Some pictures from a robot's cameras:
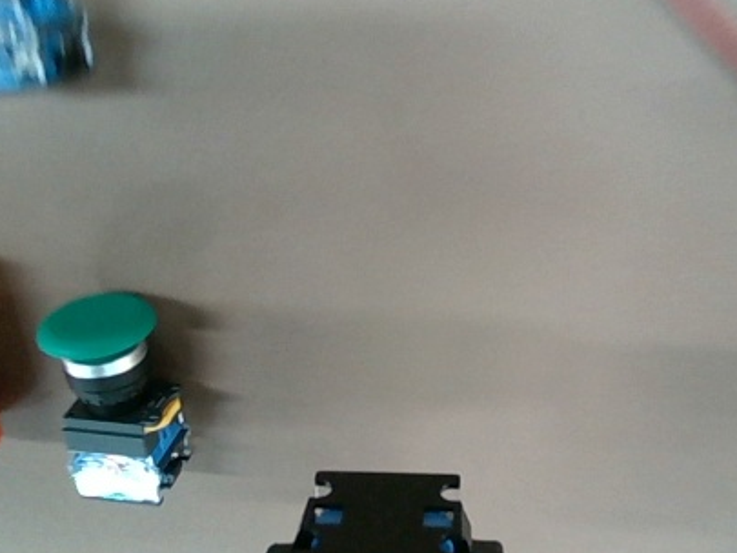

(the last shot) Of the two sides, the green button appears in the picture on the left.
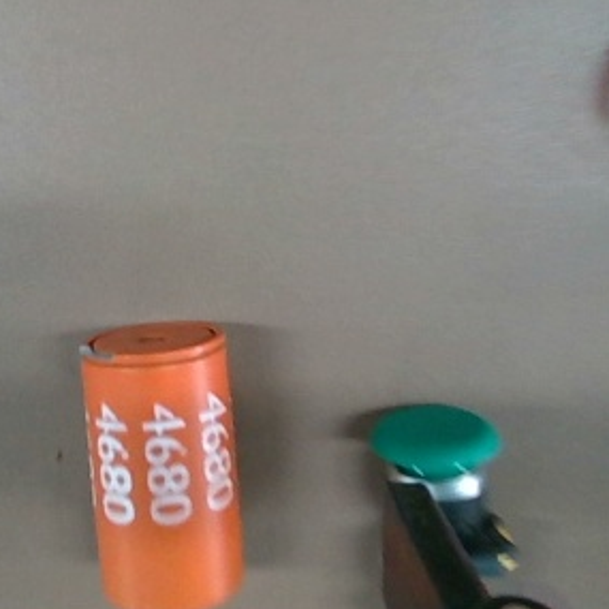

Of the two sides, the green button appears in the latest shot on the right.
